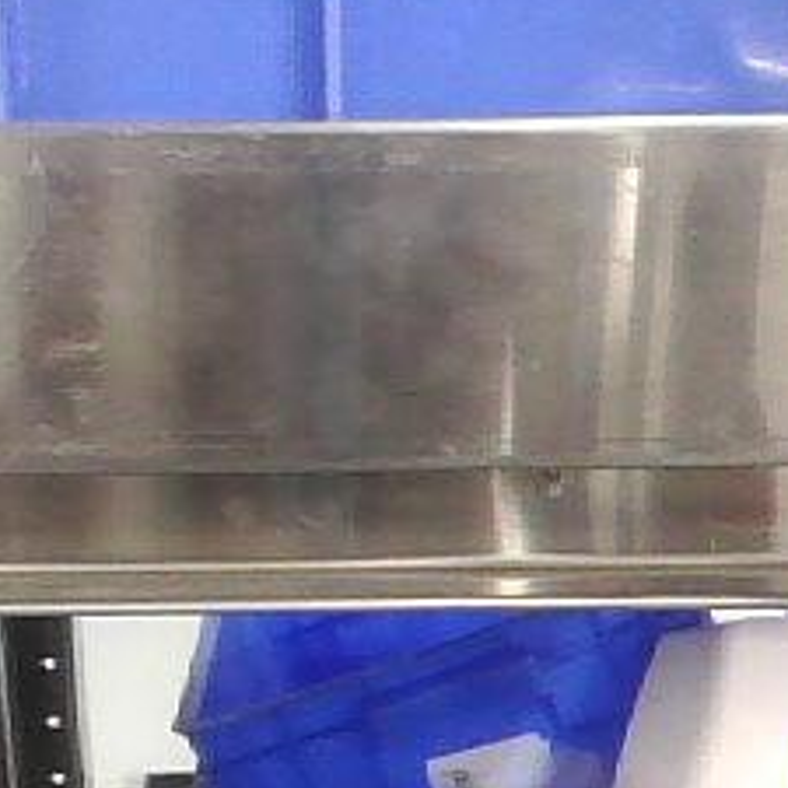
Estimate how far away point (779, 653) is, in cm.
94.1
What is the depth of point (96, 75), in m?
0.348
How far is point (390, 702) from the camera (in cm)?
98.2
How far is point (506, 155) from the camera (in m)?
0.338
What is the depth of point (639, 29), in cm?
34.5
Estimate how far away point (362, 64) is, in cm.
34.7
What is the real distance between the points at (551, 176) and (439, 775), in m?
0.690
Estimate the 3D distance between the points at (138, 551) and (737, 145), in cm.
15.5
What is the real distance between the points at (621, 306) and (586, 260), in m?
0.011
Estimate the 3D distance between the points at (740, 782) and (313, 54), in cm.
64.5
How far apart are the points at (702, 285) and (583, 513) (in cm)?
6.3
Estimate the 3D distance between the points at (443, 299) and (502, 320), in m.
0.013
